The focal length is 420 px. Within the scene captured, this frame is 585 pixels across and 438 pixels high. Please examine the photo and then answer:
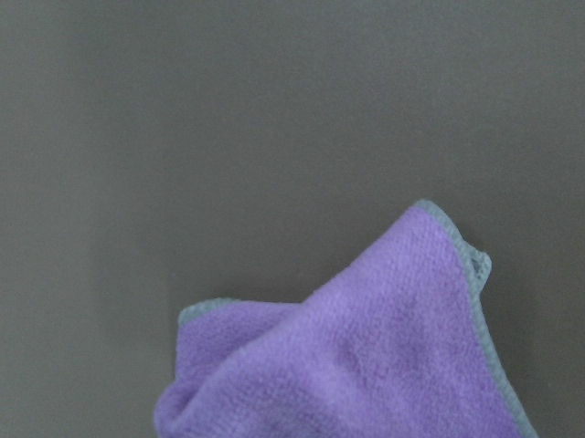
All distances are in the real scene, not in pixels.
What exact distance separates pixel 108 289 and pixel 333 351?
10.6 centimetres

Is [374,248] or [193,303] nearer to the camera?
[374,248]

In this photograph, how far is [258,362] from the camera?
0.458 feet

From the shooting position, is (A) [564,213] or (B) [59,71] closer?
(A) [564,213]

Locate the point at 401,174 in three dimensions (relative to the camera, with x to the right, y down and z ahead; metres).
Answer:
(0.043, -0.017, 0.169)

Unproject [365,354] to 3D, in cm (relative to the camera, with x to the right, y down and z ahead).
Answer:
(2.5, 4.7, 14.6)

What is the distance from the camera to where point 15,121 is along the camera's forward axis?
18.9 cm

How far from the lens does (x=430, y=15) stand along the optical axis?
0.17m

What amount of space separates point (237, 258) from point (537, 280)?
0.395 ft

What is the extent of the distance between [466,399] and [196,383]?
0.327ft

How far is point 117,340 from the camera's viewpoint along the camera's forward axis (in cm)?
18.8

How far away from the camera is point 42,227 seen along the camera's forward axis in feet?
0.62

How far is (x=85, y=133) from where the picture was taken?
185mm

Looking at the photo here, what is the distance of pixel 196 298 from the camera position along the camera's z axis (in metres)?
0.18

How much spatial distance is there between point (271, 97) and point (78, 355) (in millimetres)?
143

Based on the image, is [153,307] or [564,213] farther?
[153,307]

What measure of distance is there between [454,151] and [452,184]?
0.01 meters

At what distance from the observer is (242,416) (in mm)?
137

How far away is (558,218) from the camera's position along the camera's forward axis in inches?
6.41

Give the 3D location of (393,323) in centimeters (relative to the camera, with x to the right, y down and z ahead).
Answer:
(3.5, 3.7, 14.8)

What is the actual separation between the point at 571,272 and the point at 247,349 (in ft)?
0.42
